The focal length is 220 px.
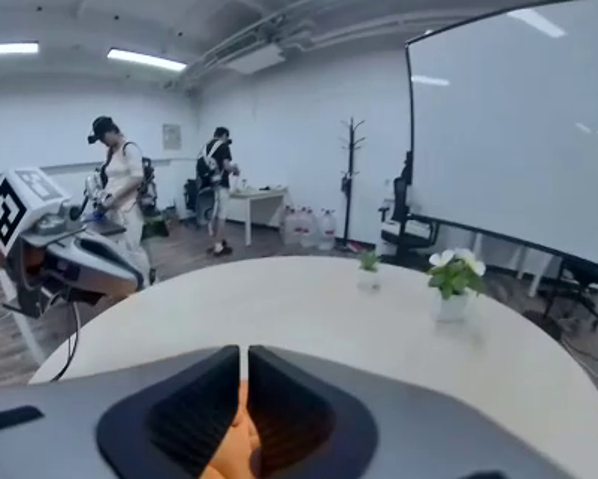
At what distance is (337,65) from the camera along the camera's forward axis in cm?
276.8

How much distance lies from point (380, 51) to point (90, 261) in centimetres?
358.7

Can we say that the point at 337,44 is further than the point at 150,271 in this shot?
Yes

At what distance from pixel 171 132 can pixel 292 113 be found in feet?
8.951

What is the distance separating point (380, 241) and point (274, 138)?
236.2cm

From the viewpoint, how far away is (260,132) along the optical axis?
12.194ft

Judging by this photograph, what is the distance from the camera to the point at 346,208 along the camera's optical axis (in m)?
3.181

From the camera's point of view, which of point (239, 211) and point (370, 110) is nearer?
point (370, 110)

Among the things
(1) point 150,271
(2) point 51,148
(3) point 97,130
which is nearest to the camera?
(3) point 97,130

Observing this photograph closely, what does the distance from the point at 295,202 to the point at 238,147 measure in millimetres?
1675

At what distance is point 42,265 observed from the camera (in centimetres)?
12.8

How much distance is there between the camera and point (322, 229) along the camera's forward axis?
3290 millimetres

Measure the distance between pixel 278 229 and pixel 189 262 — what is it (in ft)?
5.953

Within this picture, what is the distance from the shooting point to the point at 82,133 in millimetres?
2484

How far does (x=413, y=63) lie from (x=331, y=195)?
7.731ft

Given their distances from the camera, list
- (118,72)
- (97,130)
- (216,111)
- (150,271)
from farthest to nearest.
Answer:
(216,111)
(118,72)
(150,271)
(97,130)

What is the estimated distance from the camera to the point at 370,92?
8.750 ft

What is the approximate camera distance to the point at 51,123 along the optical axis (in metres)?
1.972

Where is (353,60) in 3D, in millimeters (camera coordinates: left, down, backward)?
(-853, -2405, -2636)

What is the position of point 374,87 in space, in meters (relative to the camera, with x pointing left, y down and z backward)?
(-1.054, -1.935, -2.617)

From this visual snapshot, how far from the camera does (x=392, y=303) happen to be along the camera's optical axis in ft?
1.729

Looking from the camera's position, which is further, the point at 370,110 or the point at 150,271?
the point at 370,110

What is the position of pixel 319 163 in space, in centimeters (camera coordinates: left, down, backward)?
(-32.1, -111.4, -328.7)
